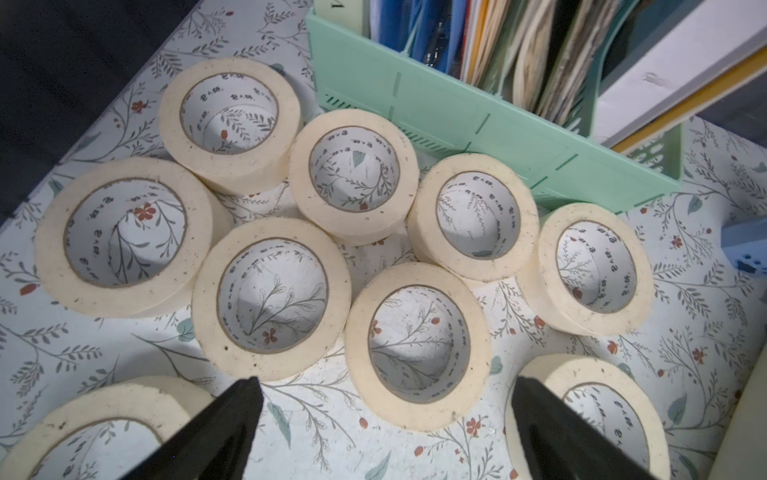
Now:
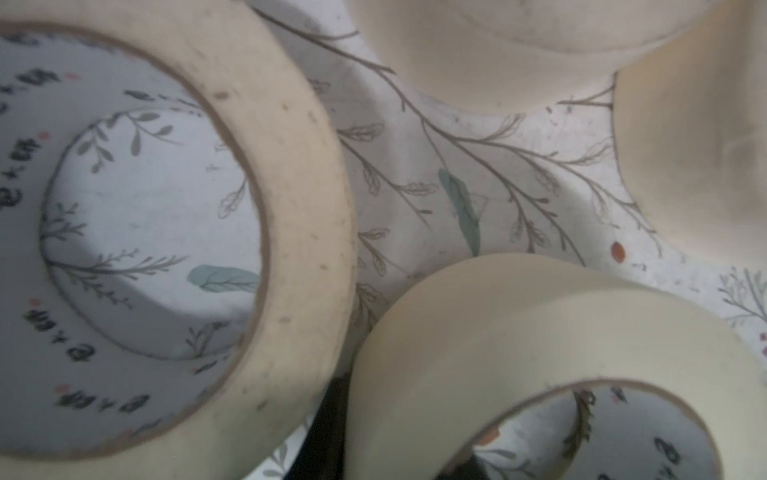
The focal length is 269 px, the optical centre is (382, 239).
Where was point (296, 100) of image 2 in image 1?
[184, 421]
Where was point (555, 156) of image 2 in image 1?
[323, 382]
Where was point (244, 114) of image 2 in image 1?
[166, 430]
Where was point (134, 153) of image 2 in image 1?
[126, 430]
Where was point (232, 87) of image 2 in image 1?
[163, 422]
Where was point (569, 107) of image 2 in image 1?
[326, 358]
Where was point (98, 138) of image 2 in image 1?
[110, 427]
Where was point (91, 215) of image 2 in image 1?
[101, 466]
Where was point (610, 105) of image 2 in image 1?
[345, 352]
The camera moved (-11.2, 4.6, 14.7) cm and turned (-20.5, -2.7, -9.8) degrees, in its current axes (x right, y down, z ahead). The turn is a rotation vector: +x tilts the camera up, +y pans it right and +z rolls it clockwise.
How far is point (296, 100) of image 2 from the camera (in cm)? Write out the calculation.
In image 1: (184, 421)
Lens distortion: small, but non-square pixels can throw off triangulation
Depth by eye ≈ 5.4 cm
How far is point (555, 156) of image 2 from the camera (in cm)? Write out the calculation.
In image 1: (323, 382)
Lens distortion: small, but non-square pixels can throw off triangulation
Depth by eye ≈ 9.9 cm
